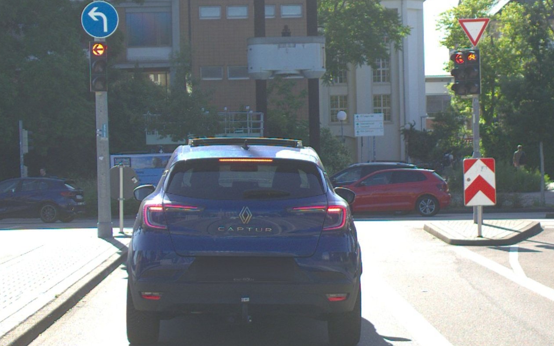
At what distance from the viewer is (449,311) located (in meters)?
14.4

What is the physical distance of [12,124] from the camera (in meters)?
62.1

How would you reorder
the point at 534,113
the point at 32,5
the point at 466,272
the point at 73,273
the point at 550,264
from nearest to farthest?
the point at 73,273
the point at 466,272
the point at 550,264
the point at 534,113
the point at 32,5

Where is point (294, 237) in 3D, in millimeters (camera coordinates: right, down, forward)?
(128, 465, 10854)

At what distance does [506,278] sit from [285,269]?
7855 millimetres

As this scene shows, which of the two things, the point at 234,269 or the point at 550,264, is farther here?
the point at 550,264

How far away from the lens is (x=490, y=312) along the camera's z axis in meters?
14.4

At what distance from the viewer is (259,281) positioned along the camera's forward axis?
1095 centimetres

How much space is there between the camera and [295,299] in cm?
1077

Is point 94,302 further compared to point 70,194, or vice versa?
point 70,194

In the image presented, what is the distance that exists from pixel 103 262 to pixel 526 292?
5.30m

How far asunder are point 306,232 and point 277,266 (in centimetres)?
33

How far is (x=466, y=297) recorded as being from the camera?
15.8m

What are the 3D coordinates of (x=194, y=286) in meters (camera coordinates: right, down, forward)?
(-0.59, 0.81, 10.77)

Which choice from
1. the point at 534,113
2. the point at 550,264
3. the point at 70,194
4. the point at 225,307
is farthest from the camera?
the point at 534,113

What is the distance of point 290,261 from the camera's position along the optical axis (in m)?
10.8

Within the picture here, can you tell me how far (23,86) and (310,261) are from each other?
5222cm

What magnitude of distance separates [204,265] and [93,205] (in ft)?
116

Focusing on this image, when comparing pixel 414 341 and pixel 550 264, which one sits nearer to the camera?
pixel 414 341

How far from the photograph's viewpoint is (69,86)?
6285 cm

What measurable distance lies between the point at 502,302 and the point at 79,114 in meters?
49.5

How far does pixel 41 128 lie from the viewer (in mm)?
54052

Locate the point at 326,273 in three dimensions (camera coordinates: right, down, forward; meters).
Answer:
(0.36, 0.72, 10.85)
